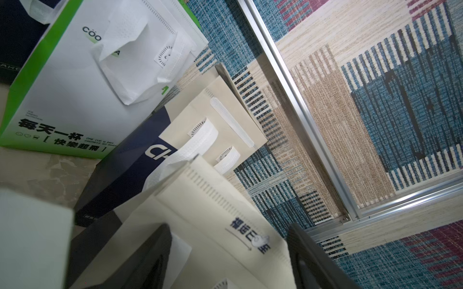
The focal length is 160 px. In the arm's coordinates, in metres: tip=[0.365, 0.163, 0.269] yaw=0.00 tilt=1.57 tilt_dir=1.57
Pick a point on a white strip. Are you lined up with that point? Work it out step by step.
White strip: at (221, 109)
Spot straight below the gripper: (229, 235)
Gap right in the image ≈ -0.035 m
Gap up in the image ≈ 0.125 m
Image right, in the arm's axes = (cos(yaw), sin(yaw)) = (cos(0.00), sin(0.00)) = (1.000, 0.000)
Image up, in the arm's axes = (-sin(yaw), cos(yaw)) = (0.000, 1.000)
Move = gap right × image right + gap up × image up = -0.035 × (1.000, 0.000) + 0.125 × (0.000, 1.000) = (-0.035, 0.125) m
New position = tip + move = (0.365, 0.163) + (-0.035, 0.125) = (0.330, 0.288) m
Distance to move = √((-0.035)² + 0.125²) = 0.130 m
Lined up (within 0.02 m)? 0.130 ≥ 0.02, so no
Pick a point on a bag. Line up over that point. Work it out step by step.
Bag: at (205, 123)
Spot straight below the gripper: (229, 235)
Gap right in the image ≈ -0.037 m
Gap up in the image ≈ 0.107 m
Image right, in the arm's axes = (cos(yaw), sin(yaw)) = (cos(0.00), sin(0.00)) = (1.000, 0.000)
Image up, in the arm's axes = (-sin(yaw), cos(yaw)) = (0.000, 1.000)
Move = gap right × image right + gap up × image up = -0.037 × (1.000, 0.000) + 0.107 × (0.000, 1.000) = (-0.037, 0.107) m
New position = tip + move = (0.365, 0.163) + (-0.037, 0.107) = (0.328, 0.270) m
Distance to move = √((-0.037)² + 0.107²) = 0.113 m
Lined up before moving (within 0.02 m)? 0.113 ≥ 0.02, so no
